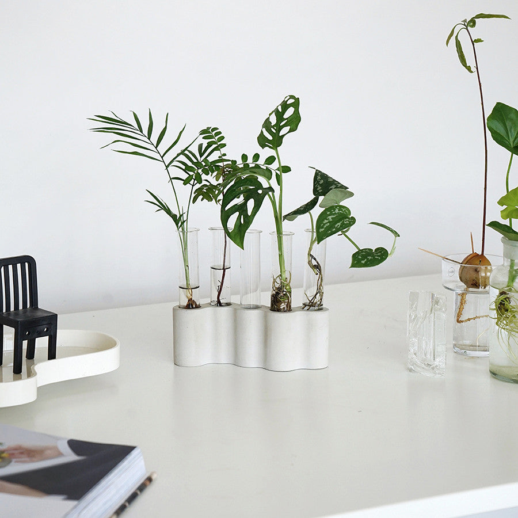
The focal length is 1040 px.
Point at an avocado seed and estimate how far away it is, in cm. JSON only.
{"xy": [475, 271], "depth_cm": 126.4}
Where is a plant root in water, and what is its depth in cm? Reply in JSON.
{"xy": [319, 285], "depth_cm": 123.5}
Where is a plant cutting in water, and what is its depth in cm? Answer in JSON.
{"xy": [469, 68], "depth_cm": 121.5}
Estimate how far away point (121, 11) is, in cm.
159.8
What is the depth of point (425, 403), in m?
1.144
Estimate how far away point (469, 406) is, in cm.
113.9
